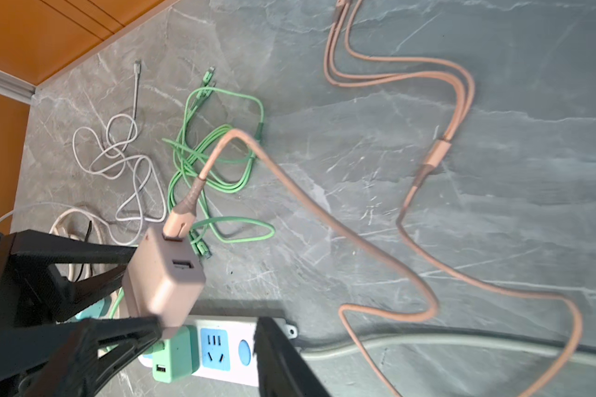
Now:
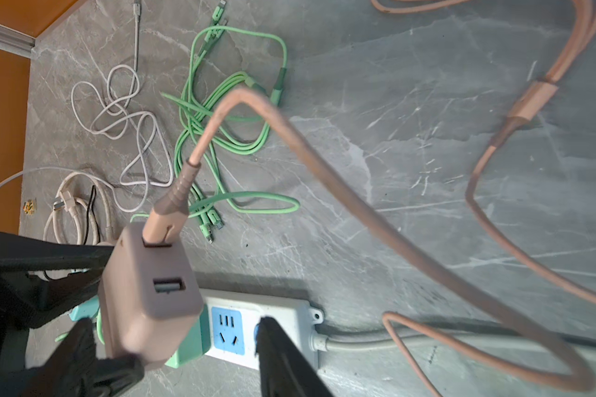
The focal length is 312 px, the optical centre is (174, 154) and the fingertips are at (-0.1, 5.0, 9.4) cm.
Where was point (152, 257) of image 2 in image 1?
[170, 246]
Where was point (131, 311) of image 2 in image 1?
[156, 282]
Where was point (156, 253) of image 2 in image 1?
[172, 245]
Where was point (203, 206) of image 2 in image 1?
[194, 237]
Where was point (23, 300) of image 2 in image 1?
[59, 292]
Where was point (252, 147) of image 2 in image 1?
[236, 186]
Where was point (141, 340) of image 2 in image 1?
[163, 301]
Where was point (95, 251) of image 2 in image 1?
[121, 250]
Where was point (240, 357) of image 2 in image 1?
[227, 373]
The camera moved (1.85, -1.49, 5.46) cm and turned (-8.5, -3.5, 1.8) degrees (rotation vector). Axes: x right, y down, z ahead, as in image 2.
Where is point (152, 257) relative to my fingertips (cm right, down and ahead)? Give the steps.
Match in image 1: (170, 246)
Lens distortion: small
With the camera's turn undone = (170, 246) rotated by (8.5, 3.5, -1.8) degrees = (191, 197)
Shift in y = 197 − 257 = -60 px
Pixels from centre = 197 − 154 = 43 px
Depth = (focal length × move down − pixels from centre × move ahead) / shift = (312 × (-1.49) − 43 × 5.46) / (-60) = (-464.88 − 234.78) / (-60) = -699.66 / (-60) = 11.7 cm
Right of the camera ≈ -0.8 cm
Down from the camera ≈ 3.6 cm
From the fingertips = (right, down, depth) − fingertips = (-0.8, 3.6, 11.7) − (-0.1, 5.0, 9.4) = (-0.7, -1.4, 2.3) cm
Between the fingers? no
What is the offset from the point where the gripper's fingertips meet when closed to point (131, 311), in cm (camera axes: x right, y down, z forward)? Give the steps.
Match in image 1: (156, 282)
Lens distortion: small
With the camera's turn undone = (156, 282) rotated by (8.5, 3.5, -1.8) degrees = (179, 231)
Shift in y = 231 − 311 = -80 px
Pixels from centre = 231 − 154 = 77 px
Depth = (focal length × move down − pixels from centre × move ahead) / shift = (312 × (-1.49) − 77 × 5.46) / (-80) = (-464.88 − 420.42) / (-80) = -885.3 / (-80) = 11.1 cm
Right of the camera ≈ -1.5 cm
Down from the camera ≈ 5.3 cm
From the fingertips = (right, down, depth) − fingertips = (-1.5, 5.3, 11.1) − (-0.1, 5.0, 9.4) = (-1.4, 0.3, 1.7) cm
Between the fingers? maybe
